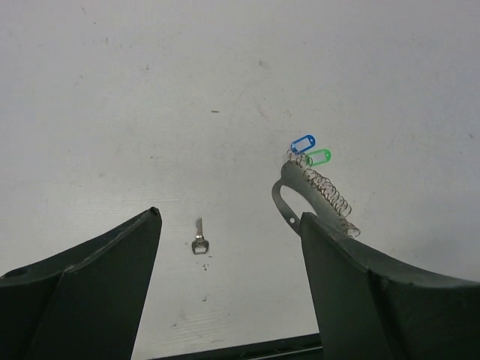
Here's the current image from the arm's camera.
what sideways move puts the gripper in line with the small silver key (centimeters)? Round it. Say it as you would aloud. Five centimetres left.
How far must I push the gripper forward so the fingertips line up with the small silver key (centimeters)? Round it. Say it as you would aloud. Eleven centimetres.
